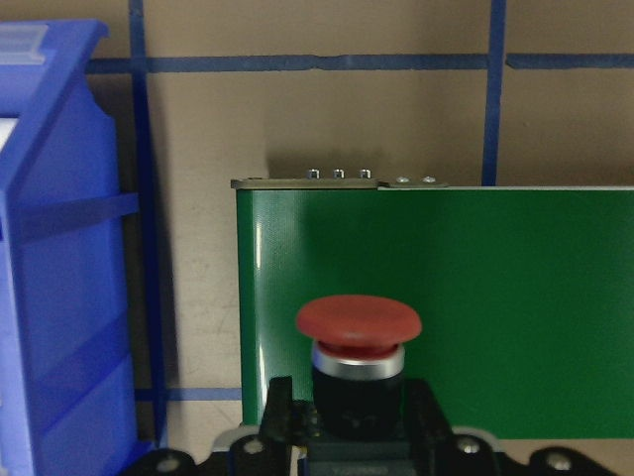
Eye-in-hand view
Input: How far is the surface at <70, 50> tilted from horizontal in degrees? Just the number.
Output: 46
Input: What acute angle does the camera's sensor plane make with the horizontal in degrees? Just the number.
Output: 9
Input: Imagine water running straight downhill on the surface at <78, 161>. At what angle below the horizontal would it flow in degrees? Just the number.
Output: 84
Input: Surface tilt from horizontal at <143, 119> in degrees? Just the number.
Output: 0
